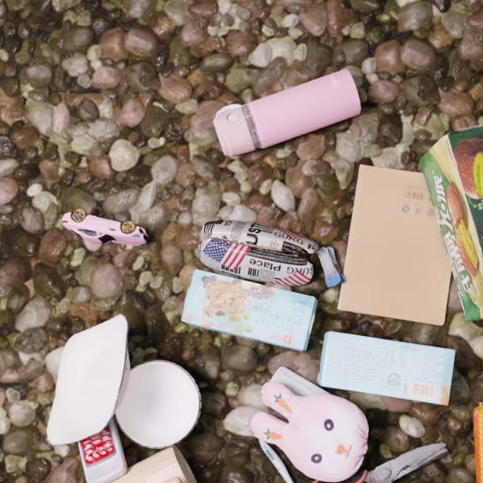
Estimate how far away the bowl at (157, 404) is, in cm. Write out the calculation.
Edges: (157, 360), (157, 449)
Real size ≈ 12.1 cm
Size in pixels = 449 - 360 = 89 px
Focal length ≈ 780 px
Depth = focal length × real size / size in pixels = 780 × 12.1 / 89 = 106.0 cm
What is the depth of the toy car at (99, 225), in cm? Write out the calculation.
Edges: (61, 219), (148, 241)
Real size ≈ 12.4 cm
Size in pixels = √((148 - 61)² + (241 - 219)²) = 90 px
Depth = focal length × real size / size in pixels = 780 × 12.4 / 90 = 107.5 cm
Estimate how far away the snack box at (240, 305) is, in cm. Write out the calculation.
Edges: (186, 294), (313, 324)
Real size ≈ 17.9 cm
Size in pixels = √((313 - 186)² + (324 - 294)²) = 130 px
Depth = focal length × real size / size in pixels = 780 × 17.9 / 130 = 107.4 cm
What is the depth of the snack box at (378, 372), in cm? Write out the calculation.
Edges: (320, 358), (452, 378)
Real size ≈ 17.9 cm
Size in pixels = √((452 - 320)² + (378 - 358)²) = 134 px
Depth = focal length × real size / size in pixels = 780 × 17.9 / 134 = 104.2 cm
